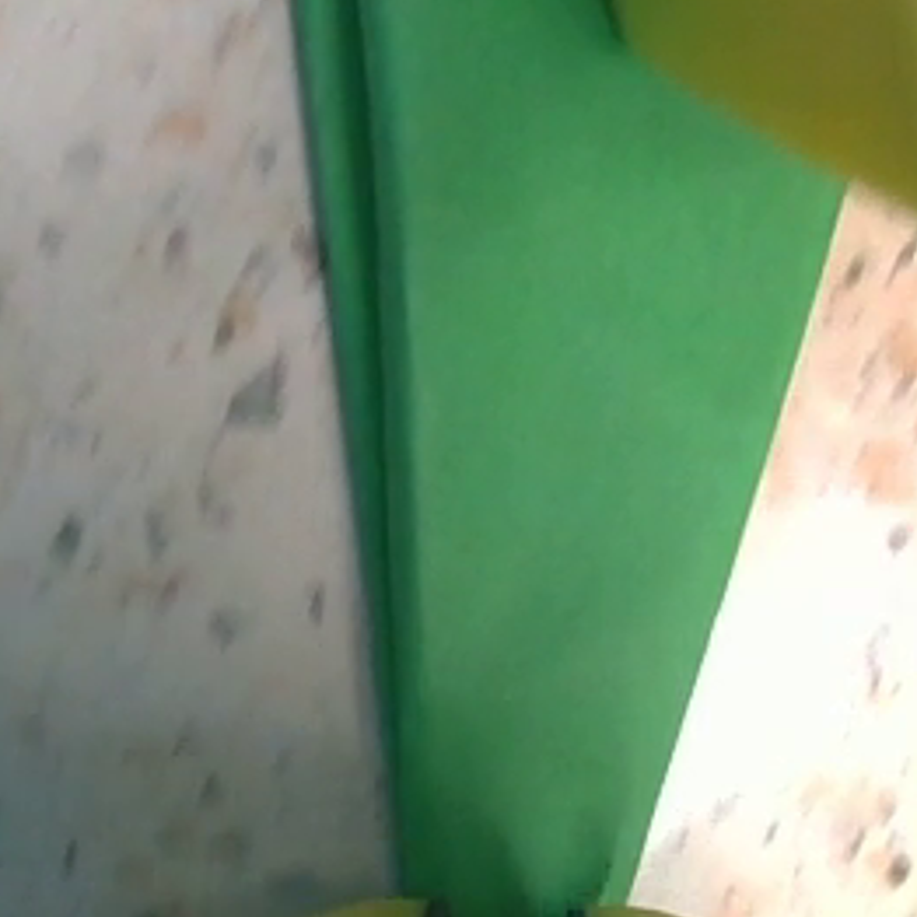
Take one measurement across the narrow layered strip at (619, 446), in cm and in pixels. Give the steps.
Physical size: about 3.1 cm
Edges: (355, 479), (776, 427)
Size in the image = sqrt((776 - 355)^2 + (479 - 427)^2) = 424 px
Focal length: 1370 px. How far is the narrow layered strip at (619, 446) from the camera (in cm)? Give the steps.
Distance = focal length * physical size / size in the image = 1370 * 3.1 / 424 = 10.0 cm
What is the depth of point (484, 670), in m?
0.092
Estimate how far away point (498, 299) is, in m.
0.091
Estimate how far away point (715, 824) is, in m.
0.101
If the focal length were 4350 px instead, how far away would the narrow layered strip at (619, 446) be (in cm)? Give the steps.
Distance = focal length * physical size / size in the image = 4350 * 3.1 / 424 = 31.8 cm
